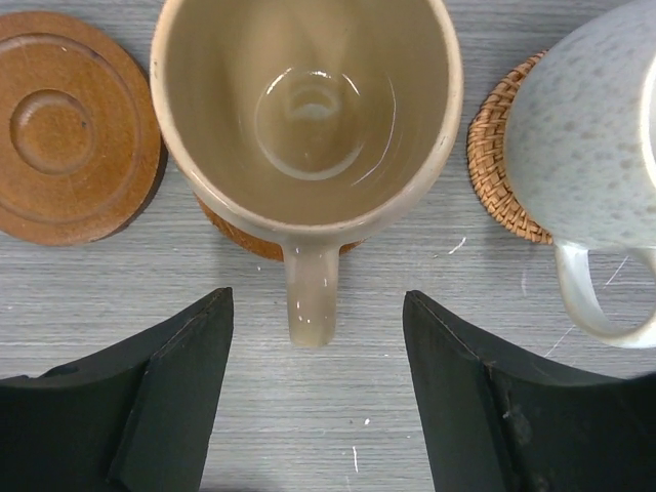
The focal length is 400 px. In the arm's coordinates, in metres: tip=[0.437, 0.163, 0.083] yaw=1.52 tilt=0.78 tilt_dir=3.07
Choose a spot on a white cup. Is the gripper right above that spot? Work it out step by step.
White cup: at (589, 133)
Going straight down, the gripper lands at: (316, 298)
Error right in the image: about 0.088 m
Error up in the image: about 0.057 m
Image right, in the arm's axes = (cos(yaw), sin(yaw)) = (cos(1.52), sin(1.52)) = (0.051, 0.999)
Image up, in the arm's axes = (-sin(yaw), cos(yaw)) = (-0.999, 0.051)
Move = error right * image right + error up * image up = 0.088 * (0.051, 0.999) + 0.057 * (-0.999, 0.051) = (-0.052, 0.091) m
Goal = tip + move = (0.437, 0.163) + (-0.052, 0.091) = (0.385, 0.254) m
Length of the move = sqrt((-0.052)^2 + 0.091^2) = 0.105 m
Lined up (within 0.02 m)? 0.105 >= 0.02, so no
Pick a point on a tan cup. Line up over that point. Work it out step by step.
Tan cup: at (305, 113)
Going straight down, the gripper lands at: (316, 298)
Error right in the image: about -0.005 m
Error up in the image: about 0.079 m
Image right, in the arm's axes = (cos(yaw), sin(yaw)) = (cos(1.52), sin(1.52)) = (0.051, 0.999)
Image up, in the arm's axes = (-sin(yaw), cos(yaw)) = (-0.999, 0.051)
Move = error right * image right + error up * image up = -0.005 * (0.051, 0.999) + 0.079 * (-0.999, 0.051) = (-0.079, -0.001) m
Goal = tip + move = (0.437, 0.163) + (-0.079, -0.001) = (0.358, 0.162) m
Length of the move = sqrt((-0.079)^2 + (-0.001)^2) = 0.079 m
Lined up before moving (within 0.02 m)? 0.079 >= 0.02, so no
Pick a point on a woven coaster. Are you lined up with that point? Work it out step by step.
Woven coaster: at (492, 169)
Going straight down, the gripper lands at: (316, 298)
Error right in the image: about 0.089 m
Error up in the image: about 0.053 m
Image right, in the arm's axes = (cos(yaw), sin(yaw)) = (cos(1.52), sin(1.52)) = (0.051, 0.999)
Image up, in the arm's axes = (-sin(yaw), cos(yaw)) = (-0.999, 0.051)
Move = error right * image right + error up * image up = 0.089 * (0.051, 0.999) + 0.053 * (-0.999, 0.051) = (-0.048, 0.092) m
Goal = tip + move = (0.437, 0.163) + (-0.048, 0.092) = (0.389, 0.255) m
Length of the move = sqrt((-0.048)^2 + 0.092^2) = 0.104 m
Lined up (within 0.02 m)? 0.104 >= 0.02, so no
